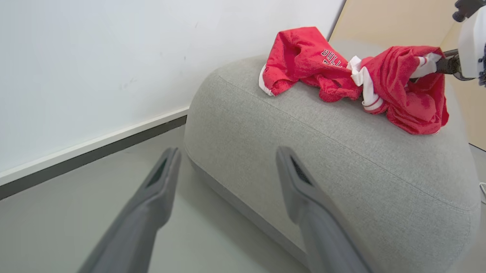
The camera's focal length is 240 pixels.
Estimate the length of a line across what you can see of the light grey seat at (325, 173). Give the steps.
Physical size ≈ 55.0 cm
Opposite edges: (184, 140), (479, 210)
Apparent size = √((479 - 184)² + (210 - 140)²) = 303 px
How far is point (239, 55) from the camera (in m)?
0.933
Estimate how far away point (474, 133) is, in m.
1.235
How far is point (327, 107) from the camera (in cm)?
42.6
